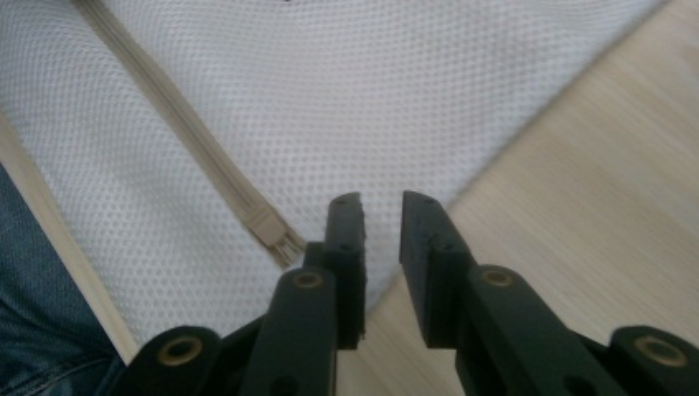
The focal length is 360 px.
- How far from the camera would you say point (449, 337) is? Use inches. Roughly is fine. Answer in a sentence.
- Relative to the camera, point (449, 337) sits at a depth of 3 inches.
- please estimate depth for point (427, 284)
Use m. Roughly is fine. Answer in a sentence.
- Relative to the camera, point (427, 284) sits at a depth of 0.07 meters.
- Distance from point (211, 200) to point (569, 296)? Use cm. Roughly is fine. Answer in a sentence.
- In the real scene, point (569, 296) and point (211, 200) are separated by 14 centimeters, point to point.
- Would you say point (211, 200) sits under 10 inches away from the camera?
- yes
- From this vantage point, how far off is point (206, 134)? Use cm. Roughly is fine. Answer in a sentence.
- Point (206, 134) has a depth from the camera of 16 centimeters.
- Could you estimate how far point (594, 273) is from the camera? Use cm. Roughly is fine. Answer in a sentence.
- The camera is separated from point (594, 273) by 13 centimeters.
